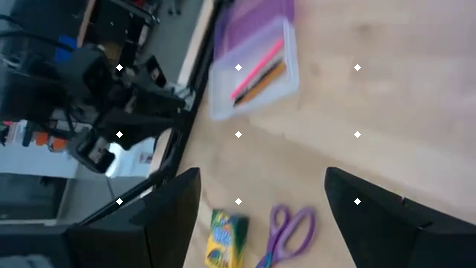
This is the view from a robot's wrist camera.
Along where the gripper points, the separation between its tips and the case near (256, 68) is 39.6 centimetres.
